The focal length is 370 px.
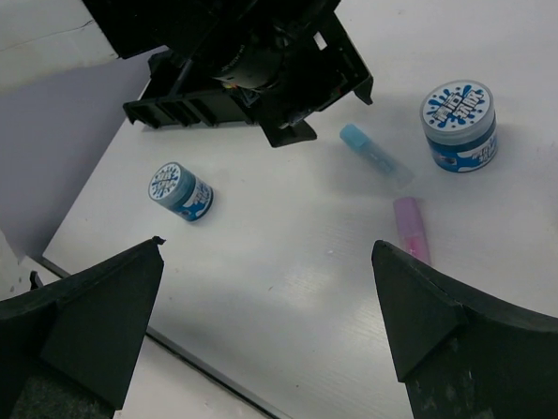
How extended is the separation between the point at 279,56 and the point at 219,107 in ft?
1.062

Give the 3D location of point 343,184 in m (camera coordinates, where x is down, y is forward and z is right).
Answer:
(-0.031, 0.449, 0.079)

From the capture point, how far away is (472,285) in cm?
33.1

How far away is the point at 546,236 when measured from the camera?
1.043 feet

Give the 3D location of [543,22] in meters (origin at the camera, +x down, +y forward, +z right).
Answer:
(-0.215, 0.412, 0.303)

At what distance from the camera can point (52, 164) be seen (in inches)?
30.52

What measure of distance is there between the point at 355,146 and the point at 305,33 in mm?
209

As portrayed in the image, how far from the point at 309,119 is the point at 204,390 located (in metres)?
0.376

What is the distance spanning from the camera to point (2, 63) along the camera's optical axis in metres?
0.226

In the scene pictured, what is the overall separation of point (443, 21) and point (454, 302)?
521 millimetres

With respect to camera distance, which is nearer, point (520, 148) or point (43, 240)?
point (520, 148)

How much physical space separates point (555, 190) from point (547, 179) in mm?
14

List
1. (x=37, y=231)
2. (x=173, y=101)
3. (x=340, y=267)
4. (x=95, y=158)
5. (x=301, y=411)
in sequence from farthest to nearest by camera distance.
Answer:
(x=95, y=158)
(x=37, y=231)
(x=173, y=101)
(x=340, y=267)
(x=301, y=411)

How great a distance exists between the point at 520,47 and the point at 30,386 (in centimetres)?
51.9

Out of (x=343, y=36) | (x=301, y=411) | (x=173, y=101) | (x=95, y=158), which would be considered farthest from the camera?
(x=95, y=158)

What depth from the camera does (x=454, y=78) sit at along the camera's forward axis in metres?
0.438

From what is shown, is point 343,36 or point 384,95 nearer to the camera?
point 343,36

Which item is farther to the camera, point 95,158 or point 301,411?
point 95,158

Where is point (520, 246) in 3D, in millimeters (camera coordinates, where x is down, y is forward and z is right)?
(33, 324, 215)

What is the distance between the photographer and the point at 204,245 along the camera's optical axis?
524 mm

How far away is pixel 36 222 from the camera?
0.767m

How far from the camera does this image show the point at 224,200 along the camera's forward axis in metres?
0.545

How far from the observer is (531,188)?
340 mm
